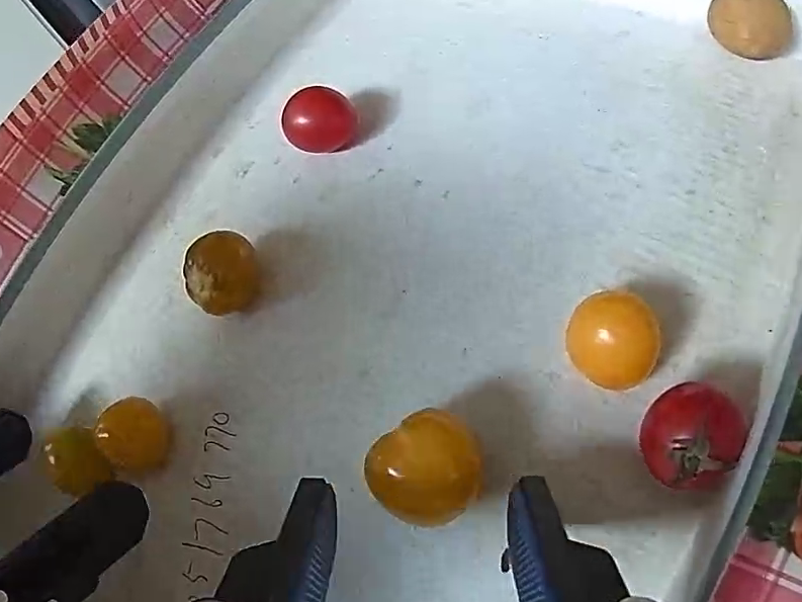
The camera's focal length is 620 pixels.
width of the bright orange tomato seen at <614, 339>:
2.3 cm
Distance (the dull tan round fruit seen at <748, 20>, the bright orange tomato seen at <614, 339>):
12.1 cm
d(the glossy red tomato seen at <319, 119>, the lobed yellow-orange tomato seen at <423, 467>):
11.5 cm
required jaw opening for the dark amber tomato seen at <223, 270>:
2.2 cm
real distance the green stem seen at <692, 461> to the dark amber tomato seen at <223, 270>:
12.7 cm
the lobed yellow-orange tomato seen at <423, 467> width across:
2.4 cm
more distant of the dull tan round fruit seen at <748, 20> / the bright orange tomato seen at <614, 339>:
the dull tan round fruit
deeper of the glossy red tomato seen at <319, 119> and the green stem seen at <692, 461>:
the glossy red tomato
